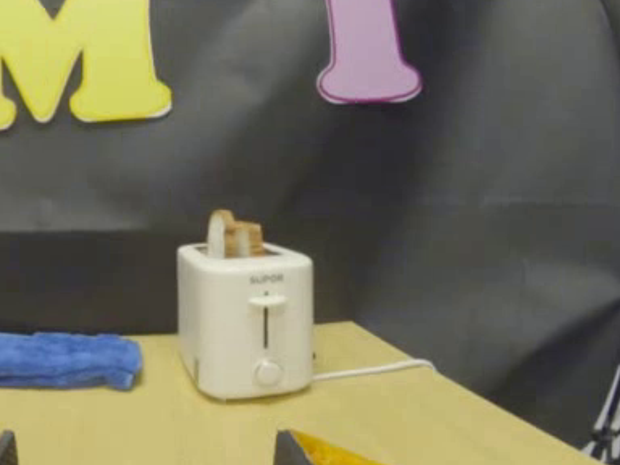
Tell me the distance from the viewpoint to the white toaster at (x=246, y=318). Measure in centimetres. No need to be exact.
Answer:
I'd say 50 centimetres.
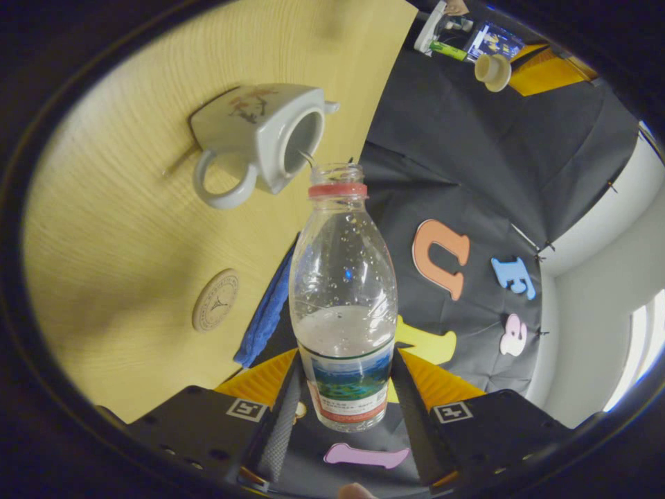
Tell me the distance from the viewpoint to the spot at (x=294, y=395). Measure in centimetres. No need to be exact.
Answer:
I'd say 9 centimetres.
